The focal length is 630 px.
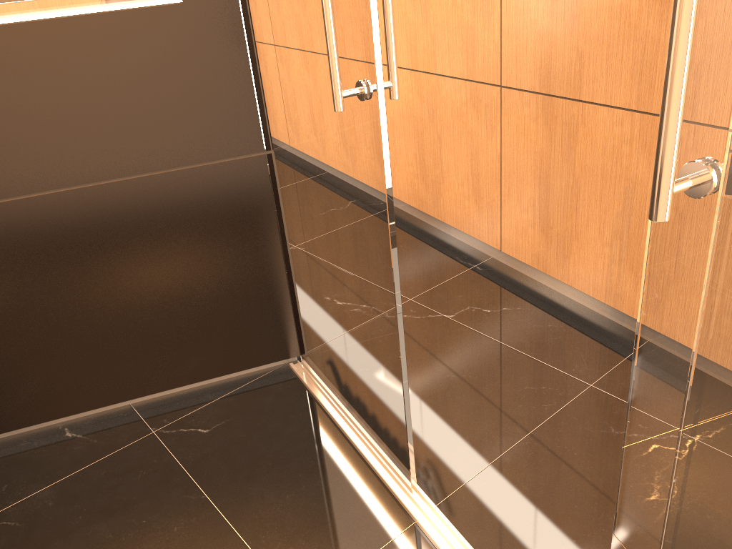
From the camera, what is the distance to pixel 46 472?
2259 mm

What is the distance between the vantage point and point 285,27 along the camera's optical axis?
177cm

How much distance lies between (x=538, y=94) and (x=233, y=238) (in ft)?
4.65

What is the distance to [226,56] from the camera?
2.10m

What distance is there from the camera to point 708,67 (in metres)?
0.73

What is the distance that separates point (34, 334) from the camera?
228 cm

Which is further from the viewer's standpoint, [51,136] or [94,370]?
[94,370]

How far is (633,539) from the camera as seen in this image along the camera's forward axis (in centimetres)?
110

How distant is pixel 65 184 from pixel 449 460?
5.17 ft

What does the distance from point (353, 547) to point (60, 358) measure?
51.0 inches

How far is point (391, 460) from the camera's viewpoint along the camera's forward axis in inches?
81.1

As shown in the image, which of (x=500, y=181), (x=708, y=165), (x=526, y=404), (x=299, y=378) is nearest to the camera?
(x=708, y=165)

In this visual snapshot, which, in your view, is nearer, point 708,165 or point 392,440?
point 708,165

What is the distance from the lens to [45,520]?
206cm

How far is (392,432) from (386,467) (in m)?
0.19

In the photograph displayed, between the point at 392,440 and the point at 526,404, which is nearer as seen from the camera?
the point at 392,440

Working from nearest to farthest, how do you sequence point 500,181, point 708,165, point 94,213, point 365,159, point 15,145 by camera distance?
point 708,165 → point 365,159 → point 15,145 → point 94,213 → point 500,181

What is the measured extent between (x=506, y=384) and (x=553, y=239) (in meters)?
0.79

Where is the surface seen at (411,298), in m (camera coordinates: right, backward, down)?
(0.22, -3.12, 0.12)

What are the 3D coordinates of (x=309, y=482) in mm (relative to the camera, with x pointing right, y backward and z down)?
(-185, -2093, 688)

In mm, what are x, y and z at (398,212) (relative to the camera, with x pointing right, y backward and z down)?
(213, -4143, -404)

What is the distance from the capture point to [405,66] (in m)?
3.53

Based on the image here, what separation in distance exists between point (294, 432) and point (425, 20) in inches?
85.1
